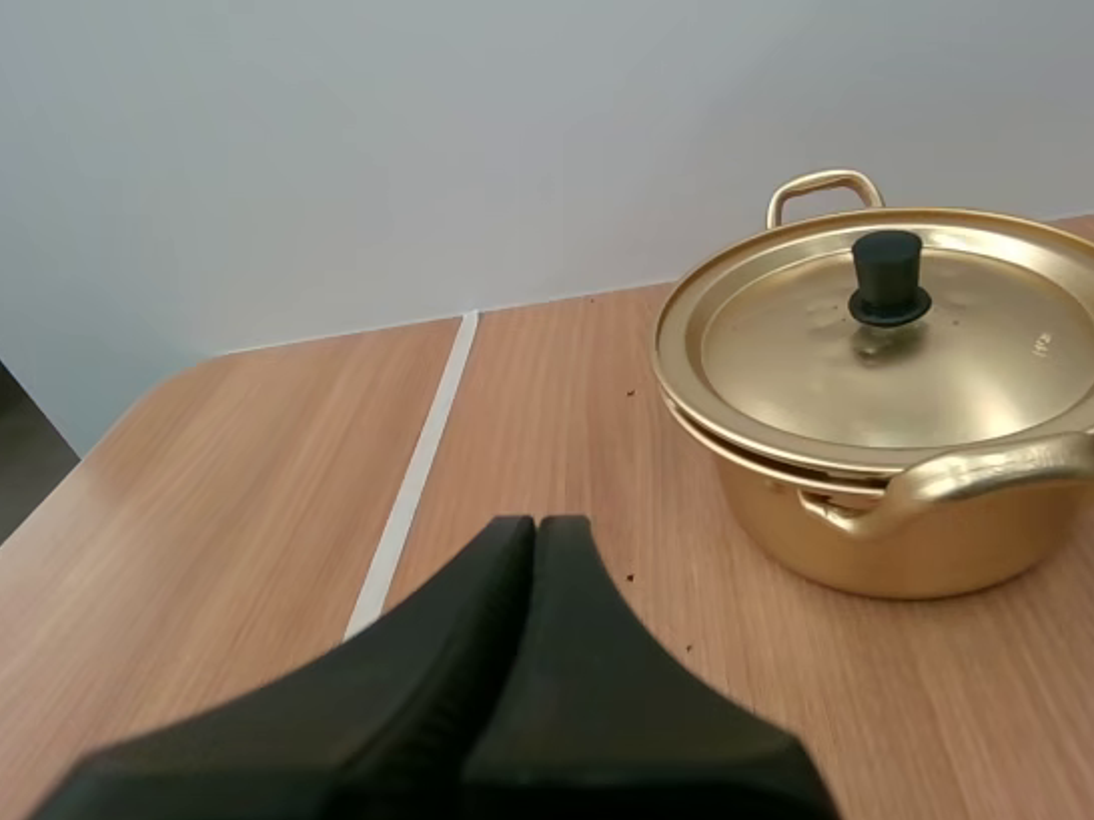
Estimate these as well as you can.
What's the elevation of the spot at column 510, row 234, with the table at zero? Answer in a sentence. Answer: The spot at column 510, row 234 is 4.9 centimetres above the table.
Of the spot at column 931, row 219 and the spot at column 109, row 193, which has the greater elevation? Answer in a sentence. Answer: Of the spot at column 931, row 219 and the spot at column 109, row 193, the spot at column 109, row 193 is higher.
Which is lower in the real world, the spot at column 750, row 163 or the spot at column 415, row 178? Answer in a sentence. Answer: Of the spot at column 750, row 163 and the spot at column 415, row 178, the spot at column 750, row 163 is lower.
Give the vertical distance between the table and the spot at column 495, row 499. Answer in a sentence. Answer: Measured up from the table, the spot at column 495, row 499 is at 0.0 centimetres.
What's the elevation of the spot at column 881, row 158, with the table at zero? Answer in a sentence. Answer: The spot at column 881, row 158 is 5.6 centimetres above the table.
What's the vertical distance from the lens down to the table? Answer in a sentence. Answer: The lens's height over the table is 22.2 centimetres.
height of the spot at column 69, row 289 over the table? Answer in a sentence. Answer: Measured up from the table, the spot at column 69, row 289 is at 6.6 centimetres.
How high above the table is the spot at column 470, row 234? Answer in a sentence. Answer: The spot at column 470, row 234 is 5.4 centimetres above the table.
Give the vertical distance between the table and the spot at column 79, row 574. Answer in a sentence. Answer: The spot at column 79, row 574 is 0.0 centimetres above the table.
